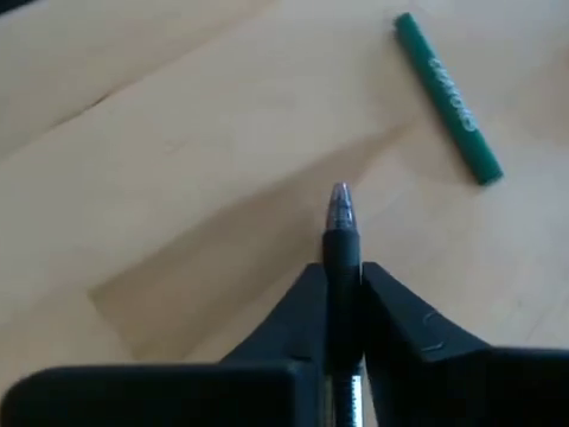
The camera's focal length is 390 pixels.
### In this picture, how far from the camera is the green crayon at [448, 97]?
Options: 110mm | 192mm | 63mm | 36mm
110mm

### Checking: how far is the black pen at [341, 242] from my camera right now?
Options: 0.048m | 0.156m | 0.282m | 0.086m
0.086m

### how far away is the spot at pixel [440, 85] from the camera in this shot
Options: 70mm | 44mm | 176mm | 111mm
111mm

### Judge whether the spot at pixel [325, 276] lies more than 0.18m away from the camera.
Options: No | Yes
No

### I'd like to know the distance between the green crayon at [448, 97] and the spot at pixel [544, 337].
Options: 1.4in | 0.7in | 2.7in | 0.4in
2.7in

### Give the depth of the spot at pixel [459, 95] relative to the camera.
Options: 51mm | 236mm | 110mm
110mm

